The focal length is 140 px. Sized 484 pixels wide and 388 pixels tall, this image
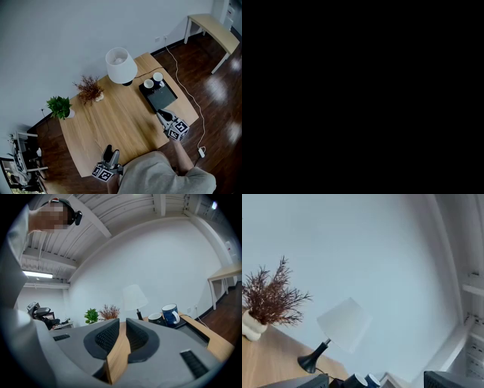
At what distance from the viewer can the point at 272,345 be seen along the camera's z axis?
0.49 metres

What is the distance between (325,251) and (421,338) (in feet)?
5.89

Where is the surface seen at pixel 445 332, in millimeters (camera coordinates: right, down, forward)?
(1544, 759, 2253)

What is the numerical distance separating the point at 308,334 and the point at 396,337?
1.06 metres

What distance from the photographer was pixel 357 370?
57.30 inches

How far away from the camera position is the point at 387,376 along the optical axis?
174.7 centimetres

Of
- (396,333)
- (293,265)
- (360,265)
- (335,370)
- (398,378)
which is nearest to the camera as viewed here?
(335,370)

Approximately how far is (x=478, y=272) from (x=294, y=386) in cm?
283.4

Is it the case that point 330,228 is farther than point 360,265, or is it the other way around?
point 360,265

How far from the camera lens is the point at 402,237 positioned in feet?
4.40

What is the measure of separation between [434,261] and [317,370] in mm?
1763

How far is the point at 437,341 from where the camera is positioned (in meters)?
2.19

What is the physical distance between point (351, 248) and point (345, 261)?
0.416 feet

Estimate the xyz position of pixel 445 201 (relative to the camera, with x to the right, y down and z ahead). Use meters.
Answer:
(1.019, -1.153, 1.416)

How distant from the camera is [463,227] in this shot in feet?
5.52

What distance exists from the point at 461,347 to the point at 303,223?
320.8cm

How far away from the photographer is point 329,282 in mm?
1103

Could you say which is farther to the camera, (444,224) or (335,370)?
(444,224)

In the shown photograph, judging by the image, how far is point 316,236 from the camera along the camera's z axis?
97.8 centimetres

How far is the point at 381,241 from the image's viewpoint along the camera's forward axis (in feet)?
4.08

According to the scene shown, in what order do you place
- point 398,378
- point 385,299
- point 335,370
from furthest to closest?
point 398,378
point 385,299
point 335,370

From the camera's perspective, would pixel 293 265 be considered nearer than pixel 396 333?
Yes

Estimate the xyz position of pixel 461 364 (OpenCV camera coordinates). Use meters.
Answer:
(2.752, 2.043, 2.983)
